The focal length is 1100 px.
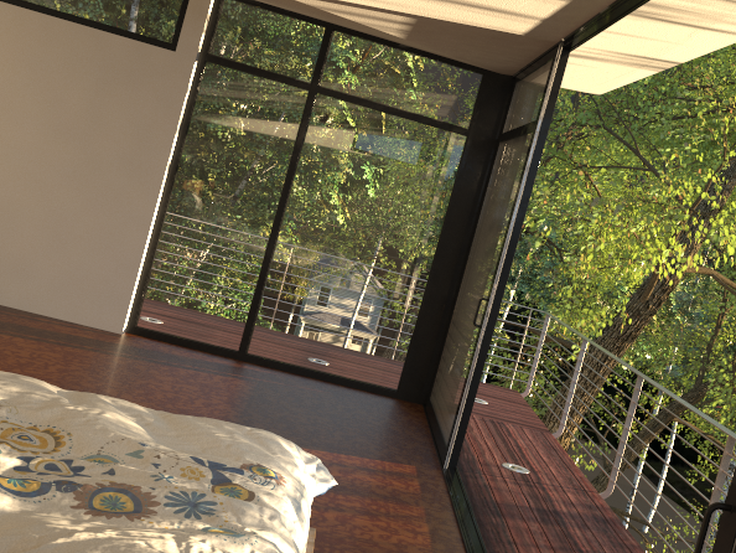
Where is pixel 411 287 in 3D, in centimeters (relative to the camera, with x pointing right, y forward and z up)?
(32, 802, -8)

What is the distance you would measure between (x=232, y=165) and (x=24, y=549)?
234 inches

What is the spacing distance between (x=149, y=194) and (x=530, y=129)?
2.92m

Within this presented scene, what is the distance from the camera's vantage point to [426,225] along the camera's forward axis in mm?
7988

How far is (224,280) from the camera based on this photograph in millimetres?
8008

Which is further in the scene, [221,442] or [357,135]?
[357,135]

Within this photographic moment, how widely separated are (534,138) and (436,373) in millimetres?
2281

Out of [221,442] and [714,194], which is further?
[714,194]

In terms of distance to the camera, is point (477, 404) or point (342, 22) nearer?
point (342, 22)

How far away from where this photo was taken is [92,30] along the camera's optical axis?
776 centimetres

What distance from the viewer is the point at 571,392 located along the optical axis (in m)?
8.16

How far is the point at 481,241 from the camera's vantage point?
7.23m

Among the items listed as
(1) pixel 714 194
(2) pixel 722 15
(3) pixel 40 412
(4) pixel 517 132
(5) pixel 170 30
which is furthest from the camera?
(1) pixel 714 194

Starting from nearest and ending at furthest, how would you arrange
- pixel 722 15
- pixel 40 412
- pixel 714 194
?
pixel 40 412, pixel 722 15, pixel 714 194

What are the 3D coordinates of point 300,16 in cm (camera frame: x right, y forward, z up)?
(-47, 786, 183)

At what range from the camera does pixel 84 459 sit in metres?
2.88

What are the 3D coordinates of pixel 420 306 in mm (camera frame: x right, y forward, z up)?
(386, 8035, -221)

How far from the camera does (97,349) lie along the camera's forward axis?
722 cm

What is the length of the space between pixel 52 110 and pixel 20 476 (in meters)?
5.56

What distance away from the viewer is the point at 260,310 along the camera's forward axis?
802cm

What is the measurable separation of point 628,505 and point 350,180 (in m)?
39.5

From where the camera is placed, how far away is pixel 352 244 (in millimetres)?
7996

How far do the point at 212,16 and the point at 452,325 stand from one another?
2727mm
